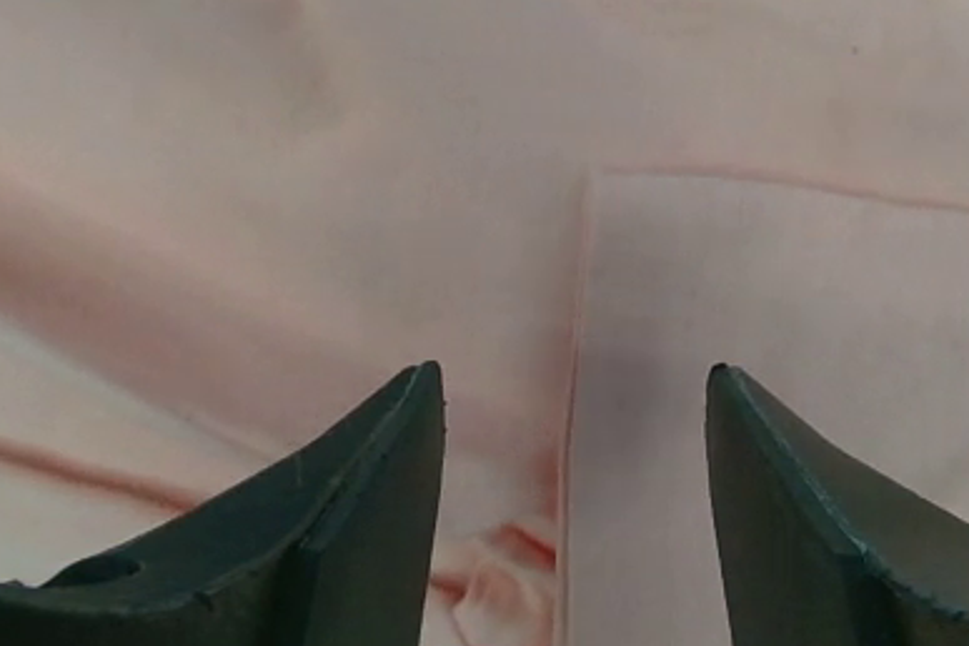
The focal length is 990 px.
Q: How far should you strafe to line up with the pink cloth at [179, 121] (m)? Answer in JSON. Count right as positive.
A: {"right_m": -0.072}
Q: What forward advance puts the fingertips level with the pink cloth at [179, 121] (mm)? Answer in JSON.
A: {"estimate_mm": 53}
